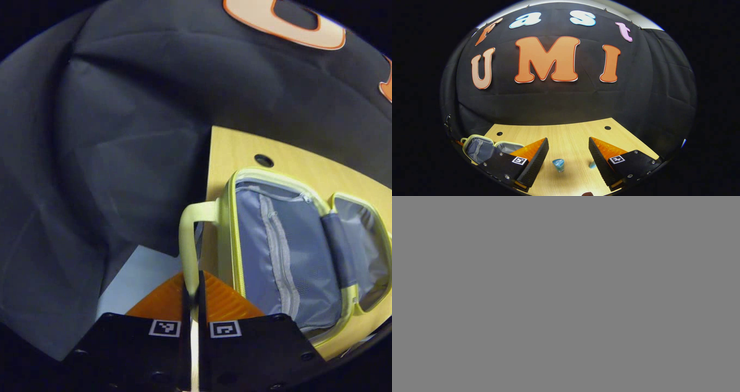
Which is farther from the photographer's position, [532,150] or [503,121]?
[503,121]

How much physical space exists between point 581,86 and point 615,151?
48.6 cm

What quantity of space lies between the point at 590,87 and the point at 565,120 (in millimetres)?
332

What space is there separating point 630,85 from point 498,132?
46.66 inches

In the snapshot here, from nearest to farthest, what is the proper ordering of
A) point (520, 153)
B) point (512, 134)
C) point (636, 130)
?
point (520, 153) < point (512, 134) < point (636, 130)

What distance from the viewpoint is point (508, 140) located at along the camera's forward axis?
0.440 metres

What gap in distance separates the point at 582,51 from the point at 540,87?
0.350 meters

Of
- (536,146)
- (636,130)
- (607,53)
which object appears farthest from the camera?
(636,130)

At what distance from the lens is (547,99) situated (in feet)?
1.767

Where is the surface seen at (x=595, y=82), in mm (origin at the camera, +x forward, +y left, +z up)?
(539, -189, 135)

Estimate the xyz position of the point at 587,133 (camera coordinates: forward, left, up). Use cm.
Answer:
(57.6, -14.7, -26.1)

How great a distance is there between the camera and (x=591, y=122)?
70.5 cm

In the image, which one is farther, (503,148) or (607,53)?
(607,53)

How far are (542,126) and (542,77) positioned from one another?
0.419 meters

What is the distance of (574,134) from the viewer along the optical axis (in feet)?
1.832

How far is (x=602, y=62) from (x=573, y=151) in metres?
0.629

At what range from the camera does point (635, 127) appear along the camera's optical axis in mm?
711

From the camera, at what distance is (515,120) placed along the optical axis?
0.570m

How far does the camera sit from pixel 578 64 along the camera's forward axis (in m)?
0.465

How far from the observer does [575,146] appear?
1.492 ft

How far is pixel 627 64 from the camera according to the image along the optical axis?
513 millimetres

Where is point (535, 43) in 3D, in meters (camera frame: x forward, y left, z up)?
(0.355, 0.166, 0.351)

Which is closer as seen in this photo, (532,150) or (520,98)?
(532,150)
